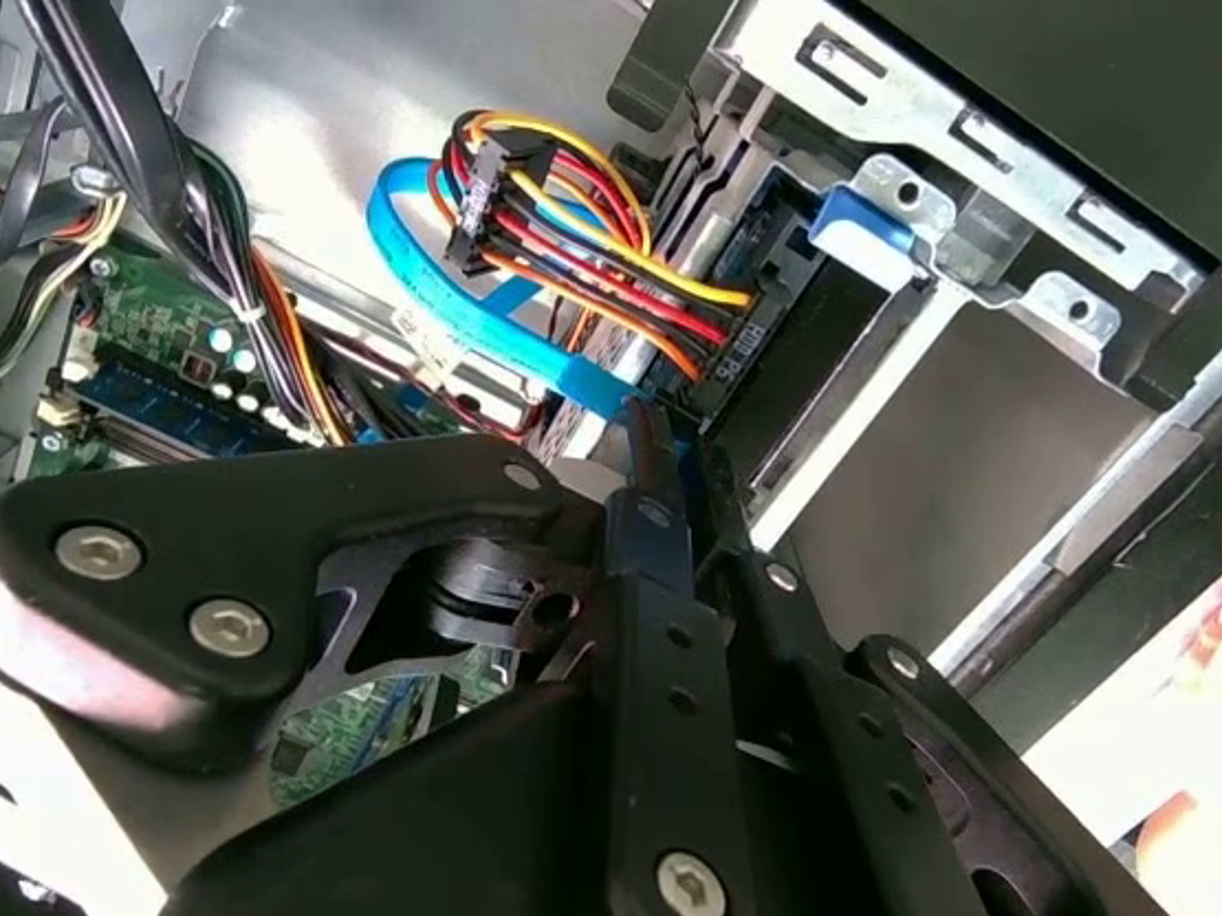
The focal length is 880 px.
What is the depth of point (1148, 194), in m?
0.12
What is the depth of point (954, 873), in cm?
8.0
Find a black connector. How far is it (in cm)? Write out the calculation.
Pixel: (507, 153)
Edge pixels: (453, 262), (532, 132)
Apparent size = √((532 − 453)² + (262 − 132)²) = 152 px
Physical size ≈ 2.4 cm
Distance = focal length × physical size / apparent size = 880 × 2.4 / 152 = 13.9 cm
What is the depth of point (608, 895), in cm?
6.3
